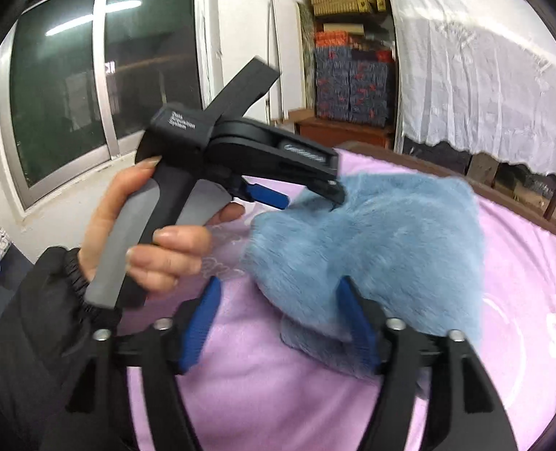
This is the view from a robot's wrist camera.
1. Is the gap between the camera and pixel (x=420, y=338) smaller than 14 cm?
Yes.
2. How far back from the lens is pixel (x=333, y=117)? Roughly is fine. Reply in plain English.
Depth: 132 cm.
3. What's the z-distance of pixel (x=405, y=60) from the camera? Roughly is fine. Reply in plain English.
68 cm from the camera.
4. Camera distance of pixel (x=125, y=237)? Roughly is fine. Reply in plain English.
Depth: 12 cm.
5. How far back from the lens is pixel (x=283, y=91)? Roughly is fine. Reply in plain English.
It's about 115 cm away.
6. In this picture, how far from the camera is pixel (x=250, y=415)? Roughly is fine. Reply in plain English.
Looks like 10 cm.
